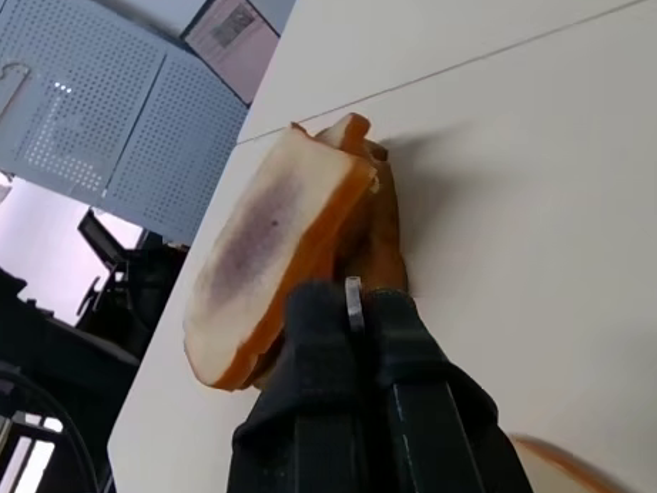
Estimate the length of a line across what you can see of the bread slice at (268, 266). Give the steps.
Actual size: about 13.4 cm
Edge pixels: (203, 382), (335, 149)
Size in pixels = sqrt((335 - 203)^2 + (382 - 149)^2) = 268 px
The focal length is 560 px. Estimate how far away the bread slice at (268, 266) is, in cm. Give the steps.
Distance = focal length * actual size / size in pixels = 560 * 13.4 / 268 = 28.0 cm
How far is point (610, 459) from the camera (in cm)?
15.1
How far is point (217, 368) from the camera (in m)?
0.28
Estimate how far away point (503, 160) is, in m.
0.24
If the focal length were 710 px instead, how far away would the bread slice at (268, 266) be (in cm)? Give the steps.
Distance = focal length * actual size / size in pixels = 710 * 13.4 / 268 = 35.5 cm
